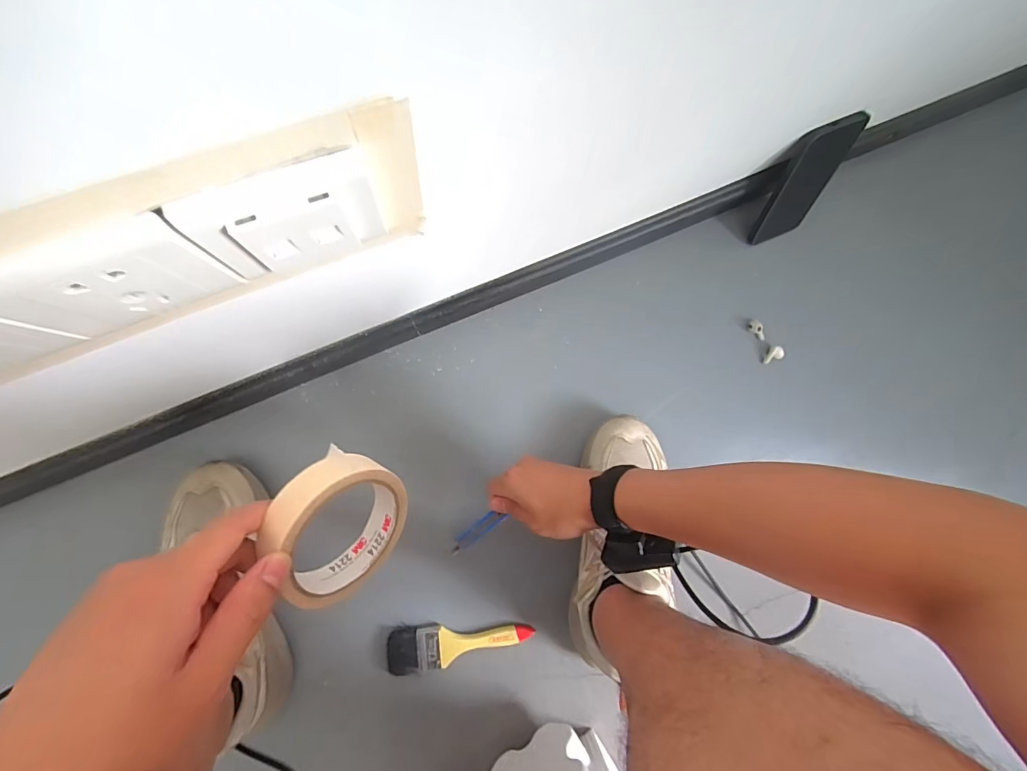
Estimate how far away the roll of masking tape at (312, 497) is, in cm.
30.6
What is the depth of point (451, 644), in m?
0.552
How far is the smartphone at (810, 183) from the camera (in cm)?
55.6
